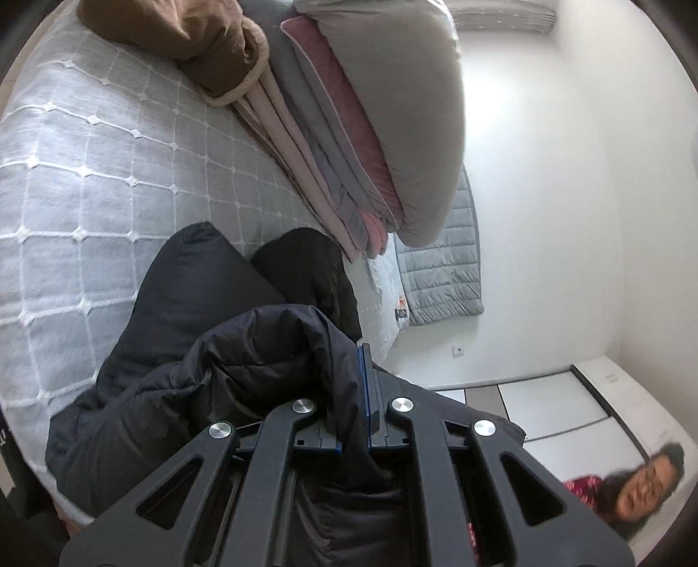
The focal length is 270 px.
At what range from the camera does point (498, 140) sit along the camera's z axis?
1.722m

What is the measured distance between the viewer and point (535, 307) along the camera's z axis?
5.974ft

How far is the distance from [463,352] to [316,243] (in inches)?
78.58

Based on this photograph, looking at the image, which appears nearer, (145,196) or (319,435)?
(319,435)

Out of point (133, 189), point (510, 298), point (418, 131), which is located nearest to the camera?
point (133, 189)

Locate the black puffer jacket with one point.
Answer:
(196, 349)

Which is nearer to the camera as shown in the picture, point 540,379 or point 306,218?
point 306,218

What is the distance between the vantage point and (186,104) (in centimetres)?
30.9

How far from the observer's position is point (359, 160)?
64.0 cm

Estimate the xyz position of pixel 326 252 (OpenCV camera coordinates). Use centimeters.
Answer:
(-4.1, -6.0, 51.2)

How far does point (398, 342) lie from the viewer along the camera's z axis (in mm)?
2244

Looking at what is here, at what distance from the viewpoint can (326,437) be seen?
7.4 centimetres

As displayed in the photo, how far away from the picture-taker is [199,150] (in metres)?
0.348

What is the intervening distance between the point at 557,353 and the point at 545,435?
2.913 ft

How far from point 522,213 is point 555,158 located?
631 mm

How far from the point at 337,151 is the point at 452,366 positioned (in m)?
2.050

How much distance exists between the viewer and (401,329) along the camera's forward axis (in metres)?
1.844

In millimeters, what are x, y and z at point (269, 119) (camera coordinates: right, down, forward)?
(-165, -347, 473)
